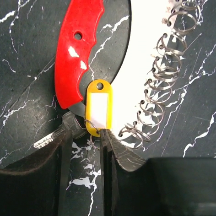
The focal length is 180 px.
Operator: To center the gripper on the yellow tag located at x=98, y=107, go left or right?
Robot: right
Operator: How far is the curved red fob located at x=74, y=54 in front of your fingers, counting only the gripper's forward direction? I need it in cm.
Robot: 4.1
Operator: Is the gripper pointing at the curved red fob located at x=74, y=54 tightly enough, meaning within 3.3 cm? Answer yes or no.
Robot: no
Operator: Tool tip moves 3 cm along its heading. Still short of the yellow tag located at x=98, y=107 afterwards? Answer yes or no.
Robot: no
